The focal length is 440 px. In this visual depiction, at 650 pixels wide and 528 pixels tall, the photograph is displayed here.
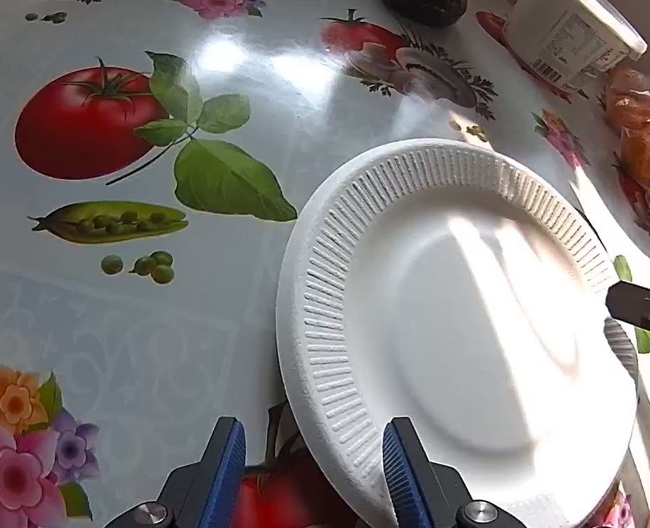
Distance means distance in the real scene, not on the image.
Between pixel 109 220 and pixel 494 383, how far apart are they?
6.22 inches

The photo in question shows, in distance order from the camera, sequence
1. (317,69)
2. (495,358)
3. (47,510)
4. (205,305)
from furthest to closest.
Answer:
(317,69) → (495,358) → (205,305) → (47,510)

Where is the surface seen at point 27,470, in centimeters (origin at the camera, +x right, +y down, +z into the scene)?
(-9.1, 6.0, 9.8)

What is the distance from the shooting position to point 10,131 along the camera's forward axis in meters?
0.145

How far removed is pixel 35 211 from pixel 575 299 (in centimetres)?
23.6

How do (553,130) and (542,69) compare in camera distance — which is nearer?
(553,130)

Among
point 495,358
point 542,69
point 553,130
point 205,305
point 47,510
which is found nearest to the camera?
point 47,510

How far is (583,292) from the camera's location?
0.187 meters

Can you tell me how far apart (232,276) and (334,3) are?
21.6 cm

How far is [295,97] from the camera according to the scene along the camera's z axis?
0.651ft

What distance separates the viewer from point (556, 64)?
294 millimetres

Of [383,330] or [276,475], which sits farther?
[383,330]

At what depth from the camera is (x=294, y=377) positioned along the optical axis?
0.126 meters

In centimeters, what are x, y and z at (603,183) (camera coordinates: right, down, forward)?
(20.7, -6.6, 27.4)

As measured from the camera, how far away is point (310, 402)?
12.3 centimetres

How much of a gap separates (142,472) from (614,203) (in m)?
0.329

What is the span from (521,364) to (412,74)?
174 mm

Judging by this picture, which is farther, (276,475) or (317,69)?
(317,69)

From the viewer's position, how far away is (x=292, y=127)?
7.41 inches

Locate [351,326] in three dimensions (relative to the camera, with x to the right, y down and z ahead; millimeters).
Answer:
(9, 21, 145)

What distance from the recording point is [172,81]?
18.0 cm

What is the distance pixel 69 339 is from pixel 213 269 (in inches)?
2.16

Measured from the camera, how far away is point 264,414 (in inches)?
5.15
